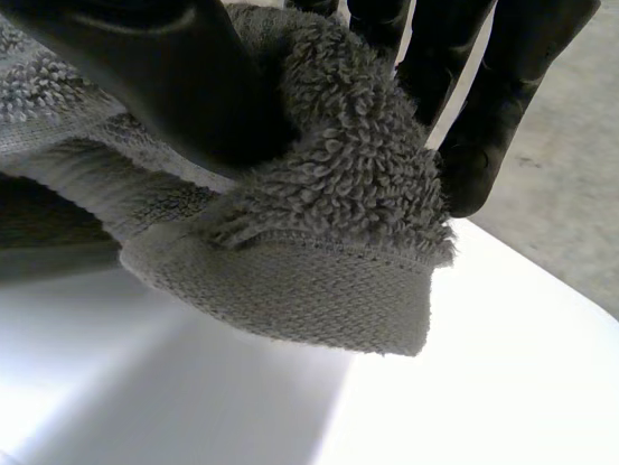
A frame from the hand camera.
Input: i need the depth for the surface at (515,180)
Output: 0.574 m
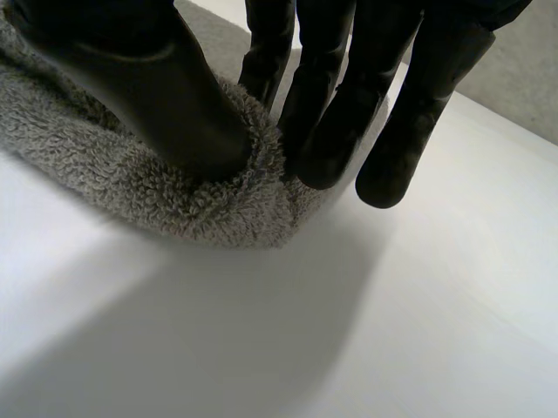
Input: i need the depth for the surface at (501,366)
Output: 0.249 m
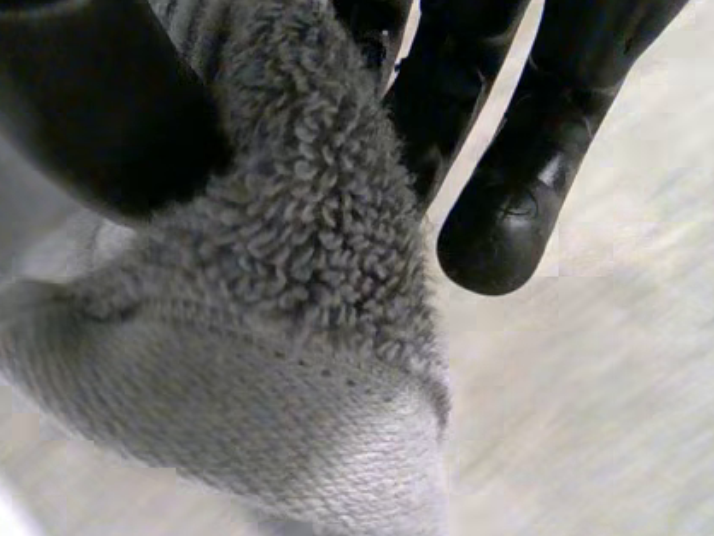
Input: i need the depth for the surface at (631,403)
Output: 0.587 m
